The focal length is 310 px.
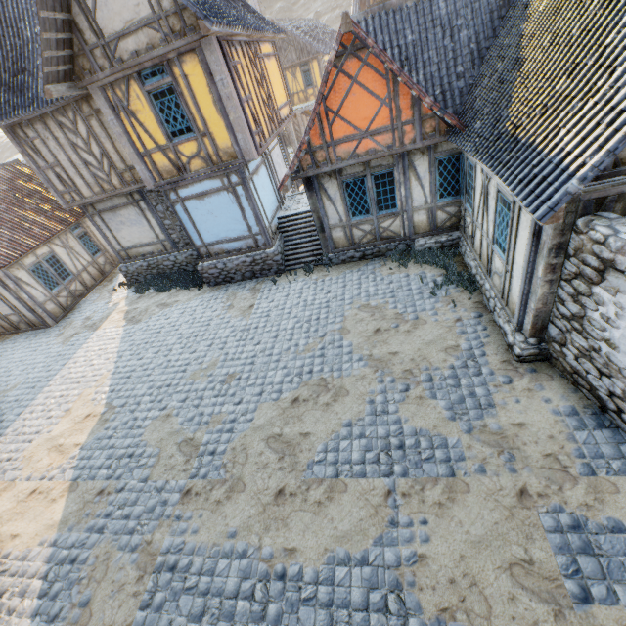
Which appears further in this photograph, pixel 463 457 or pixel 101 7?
pixel 101 7

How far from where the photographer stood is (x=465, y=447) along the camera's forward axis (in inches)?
218

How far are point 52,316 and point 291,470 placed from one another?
45.9 ft

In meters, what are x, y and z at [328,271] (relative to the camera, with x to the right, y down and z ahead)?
(0.54, -1.48, 11.16)

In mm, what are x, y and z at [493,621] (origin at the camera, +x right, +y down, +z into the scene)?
(2258, 3861, 3916)

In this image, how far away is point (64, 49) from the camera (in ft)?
26.6

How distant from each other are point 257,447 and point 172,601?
2.63m

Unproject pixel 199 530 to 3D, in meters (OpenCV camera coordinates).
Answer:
(-2.07, 3.96, 5.69)

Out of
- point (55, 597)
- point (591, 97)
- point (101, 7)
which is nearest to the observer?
point (591, 97)

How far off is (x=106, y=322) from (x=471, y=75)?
591 inches

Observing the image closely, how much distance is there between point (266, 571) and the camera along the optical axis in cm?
495

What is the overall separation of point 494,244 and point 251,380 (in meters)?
6.77

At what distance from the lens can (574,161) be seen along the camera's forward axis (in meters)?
4.04

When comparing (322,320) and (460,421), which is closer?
(460,421)

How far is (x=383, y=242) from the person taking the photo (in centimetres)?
1077

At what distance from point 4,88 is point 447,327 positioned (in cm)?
1559

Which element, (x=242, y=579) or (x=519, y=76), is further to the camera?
(x=519, y=76)

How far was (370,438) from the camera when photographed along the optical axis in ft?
20.1

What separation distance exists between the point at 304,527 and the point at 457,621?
7.80 feet

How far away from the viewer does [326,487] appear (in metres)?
5.66

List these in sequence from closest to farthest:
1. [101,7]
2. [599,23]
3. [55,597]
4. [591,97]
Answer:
1. [591,97]
2. [599,23]
3. [55,597]
4. [101,7]

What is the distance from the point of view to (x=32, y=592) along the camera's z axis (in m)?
5.66

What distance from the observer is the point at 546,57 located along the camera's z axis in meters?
5.51
